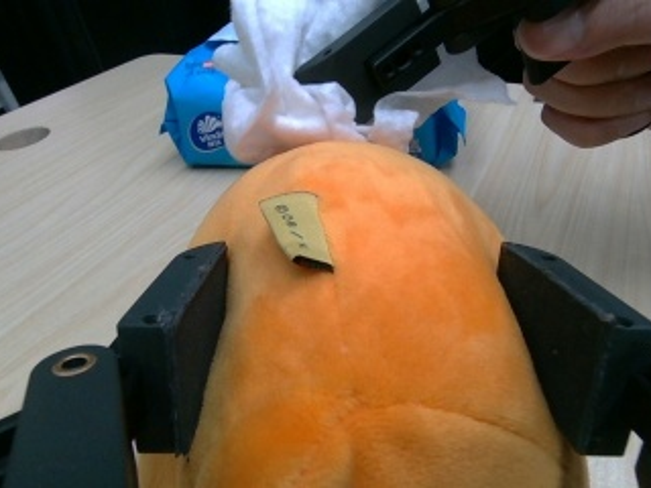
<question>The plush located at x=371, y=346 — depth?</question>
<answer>About 2.8in.</answer>
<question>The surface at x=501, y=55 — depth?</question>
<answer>About 6.3in.</answer>
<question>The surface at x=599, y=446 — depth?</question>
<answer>About 2.8in.</answer>
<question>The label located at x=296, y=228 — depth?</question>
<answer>About 3.2in.</answer>
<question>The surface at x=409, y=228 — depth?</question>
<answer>About 3.3in.</answer>
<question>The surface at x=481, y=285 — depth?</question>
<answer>About 3.2in.</answer>
